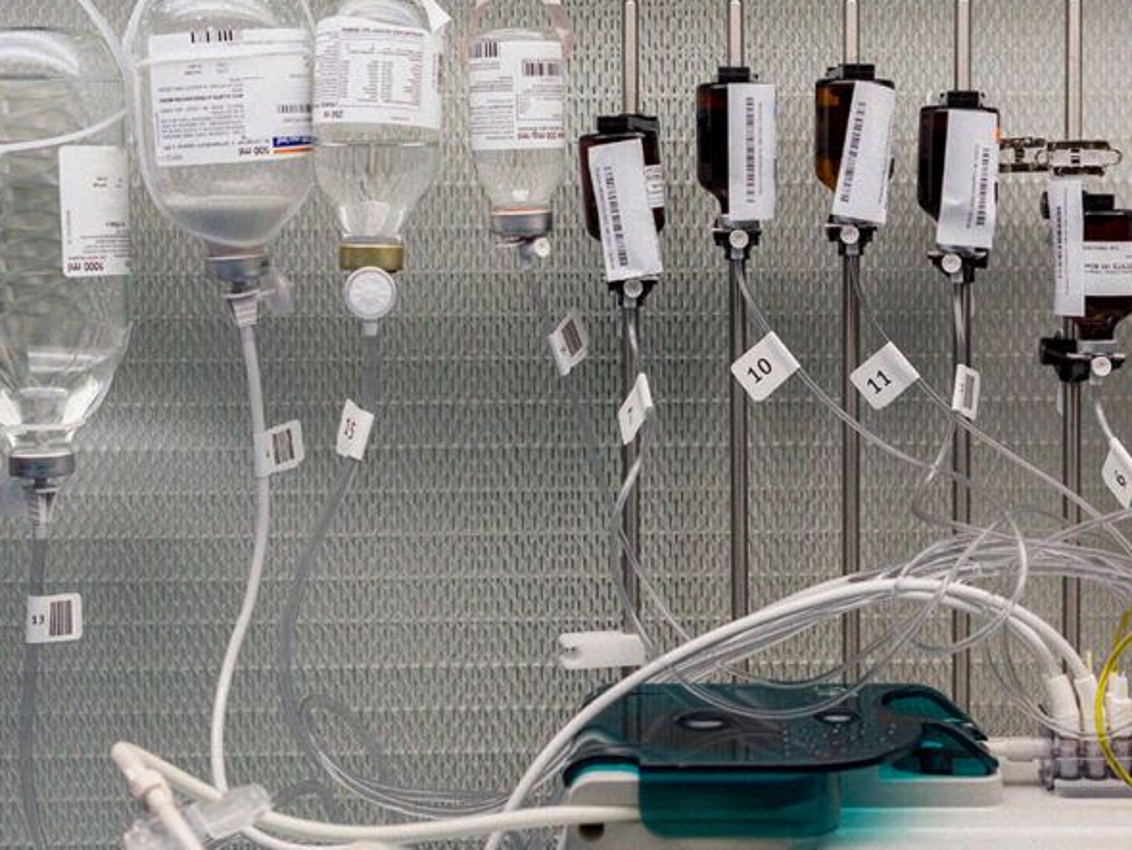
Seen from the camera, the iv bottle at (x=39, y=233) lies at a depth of 88 centimetres.
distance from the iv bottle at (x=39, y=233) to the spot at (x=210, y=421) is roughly 15 centimetres
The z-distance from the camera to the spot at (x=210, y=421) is 98 centimetres.
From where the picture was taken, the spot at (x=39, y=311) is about 89 centimetres away.
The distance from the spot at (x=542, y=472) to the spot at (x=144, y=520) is 21 centimetres.
